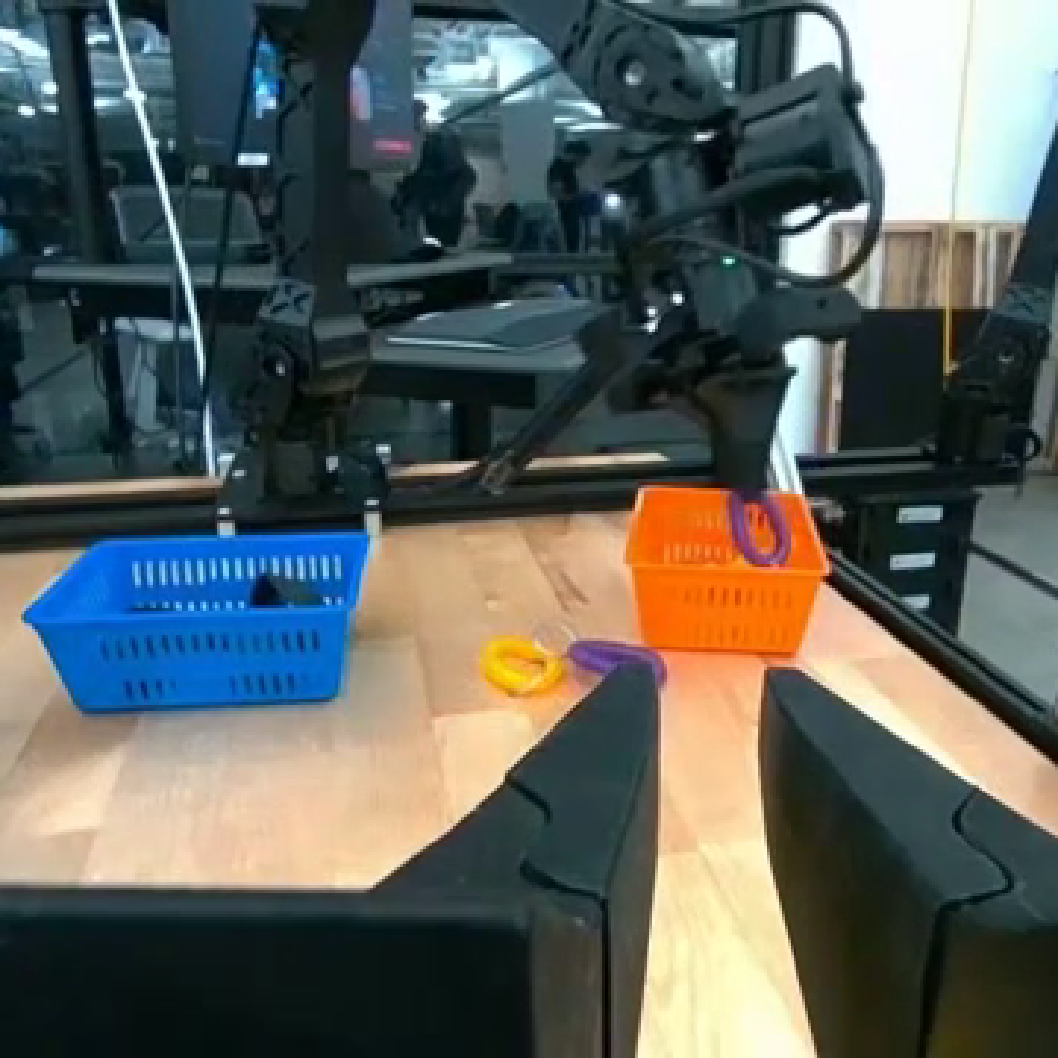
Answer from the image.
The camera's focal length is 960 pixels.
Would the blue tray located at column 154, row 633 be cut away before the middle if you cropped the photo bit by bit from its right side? no
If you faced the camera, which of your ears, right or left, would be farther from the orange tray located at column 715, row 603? right
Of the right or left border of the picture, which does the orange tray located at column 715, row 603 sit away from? left
